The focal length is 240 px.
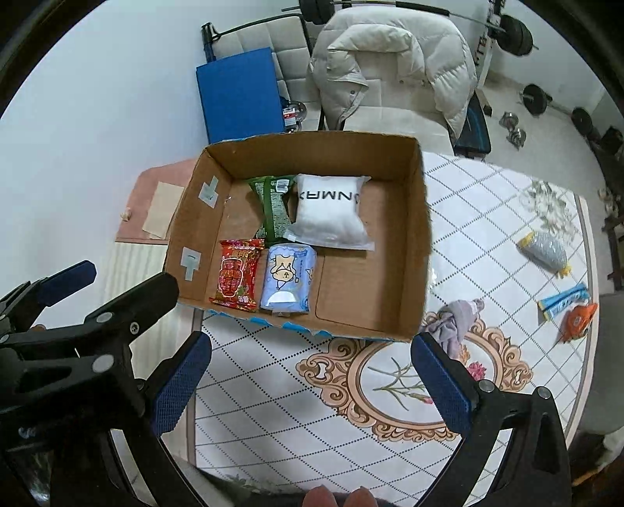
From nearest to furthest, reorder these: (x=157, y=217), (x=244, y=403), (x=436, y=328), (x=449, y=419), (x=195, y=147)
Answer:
(x=449, y=419) → (x=436, y=328) → (x=244, y=403) → (x=157, y=217) → (x=195, y=147)

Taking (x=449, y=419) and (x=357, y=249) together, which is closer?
(x=449, y=419)

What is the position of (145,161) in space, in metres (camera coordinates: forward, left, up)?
(0.534, 0.484, 0.303)

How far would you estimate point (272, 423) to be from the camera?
0.32 m

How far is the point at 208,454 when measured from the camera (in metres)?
0.32

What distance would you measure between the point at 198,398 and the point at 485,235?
22.23 inches

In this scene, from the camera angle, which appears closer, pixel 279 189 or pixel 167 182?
pixel 279 189

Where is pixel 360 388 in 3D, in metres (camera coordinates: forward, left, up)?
(0.306, -0.071, -0.176)

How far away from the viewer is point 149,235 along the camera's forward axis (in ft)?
1.49

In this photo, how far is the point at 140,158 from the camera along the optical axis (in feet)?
1.68

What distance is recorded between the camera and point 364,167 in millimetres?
337

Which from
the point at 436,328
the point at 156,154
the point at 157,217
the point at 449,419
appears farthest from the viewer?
the point at 156,154

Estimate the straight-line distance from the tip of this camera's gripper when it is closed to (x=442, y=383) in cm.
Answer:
7.4

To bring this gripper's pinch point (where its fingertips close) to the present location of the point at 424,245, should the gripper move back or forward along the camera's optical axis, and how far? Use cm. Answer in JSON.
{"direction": "forward", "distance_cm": 10.6}

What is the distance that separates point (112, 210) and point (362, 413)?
0.72 meters

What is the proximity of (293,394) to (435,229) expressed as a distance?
331 mm

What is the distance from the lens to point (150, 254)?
0.44m

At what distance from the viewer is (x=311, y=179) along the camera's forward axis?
0.33 meters

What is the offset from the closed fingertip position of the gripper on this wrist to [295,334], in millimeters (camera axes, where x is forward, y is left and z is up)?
(214, 24, -66)

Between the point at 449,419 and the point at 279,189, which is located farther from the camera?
the point at 279,189

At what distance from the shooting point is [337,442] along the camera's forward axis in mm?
291

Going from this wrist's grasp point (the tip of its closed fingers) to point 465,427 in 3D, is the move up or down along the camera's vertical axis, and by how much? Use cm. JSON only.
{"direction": "down", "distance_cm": 1.9}

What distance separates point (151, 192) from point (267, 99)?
19.77 inches

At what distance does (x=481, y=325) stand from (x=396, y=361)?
145 mm

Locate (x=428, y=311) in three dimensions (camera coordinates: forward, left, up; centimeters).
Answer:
(31.1, -16.7, -6.6)

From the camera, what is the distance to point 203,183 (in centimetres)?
34.9

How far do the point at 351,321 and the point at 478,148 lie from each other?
1262mm
